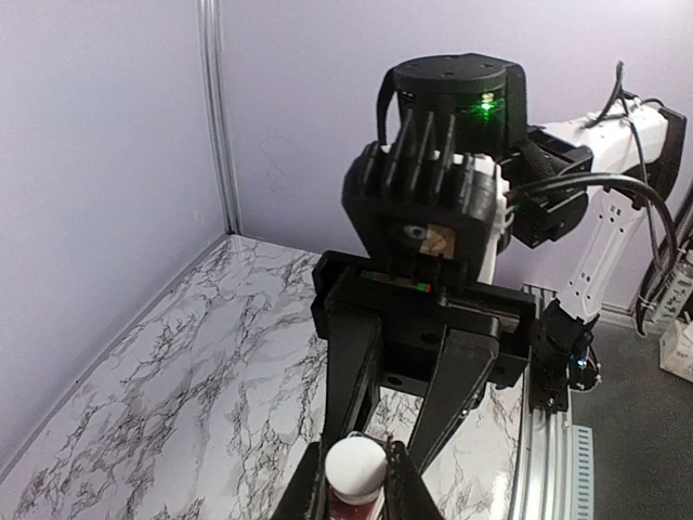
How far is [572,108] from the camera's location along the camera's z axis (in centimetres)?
51.2

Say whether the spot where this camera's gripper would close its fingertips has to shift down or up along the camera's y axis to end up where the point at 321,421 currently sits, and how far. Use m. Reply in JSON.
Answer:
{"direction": "down", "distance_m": 0.169}

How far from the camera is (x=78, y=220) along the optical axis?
490 millimetres

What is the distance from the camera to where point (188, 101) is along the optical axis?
0.665 m

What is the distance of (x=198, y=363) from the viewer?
1.858 ft

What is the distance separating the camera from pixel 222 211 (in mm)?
883

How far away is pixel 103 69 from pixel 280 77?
1.150 ft

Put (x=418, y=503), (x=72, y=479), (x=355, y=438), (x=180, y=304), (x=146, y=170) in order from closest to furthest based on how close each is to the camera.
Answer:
(x=418, y=503), (x=355, y=438), (x=72, y=479), (x=146, y=170), (x=180, y=304)

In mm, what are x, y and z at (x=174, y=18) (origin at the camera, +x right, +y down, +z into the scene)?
(-350, -488, 546)

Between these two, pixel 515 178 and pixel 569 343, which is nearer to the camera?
pixel 515 178

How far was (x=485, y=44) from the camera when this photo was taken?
0.508 m

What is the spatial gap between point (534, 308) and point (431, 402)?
2.37 inches

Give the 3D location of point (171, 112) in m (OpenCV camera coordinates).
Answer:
(-0.365, -0.312, 0.630)

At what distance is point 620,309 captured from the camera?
66.8 centimetres

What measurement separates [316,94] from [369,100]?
11.1 cm

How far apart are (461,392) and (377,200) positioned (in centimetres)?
7.9

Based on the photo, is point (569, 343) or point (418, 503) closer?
point (418, 503)

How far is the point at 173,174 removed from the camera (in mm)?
689

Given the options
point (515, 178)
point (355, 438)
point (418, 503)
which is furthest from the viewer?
point (515, 178)

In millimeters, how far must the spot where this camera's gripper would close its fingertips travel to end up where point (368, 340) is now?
53

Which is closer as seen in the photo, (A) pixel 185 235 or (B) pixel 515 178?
(B) pixel 515 178

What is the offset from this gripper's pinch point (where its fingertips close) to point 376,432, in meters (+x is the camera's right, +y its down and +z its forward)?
(0.032, 0.180, 0.389)

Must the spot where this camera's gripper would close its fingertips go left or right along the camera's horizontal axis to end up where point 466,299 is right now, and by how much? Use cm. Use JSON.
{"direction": "right", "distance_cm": 4.6}

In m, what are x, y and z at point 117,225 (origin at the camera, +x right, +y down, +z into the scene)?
(-0.436, -0.077, 0.579)

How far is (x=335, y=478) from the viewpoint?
72 millimetres

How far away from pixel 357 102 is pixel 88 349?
0.693m

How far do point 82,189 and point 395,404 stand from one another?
2.015ft
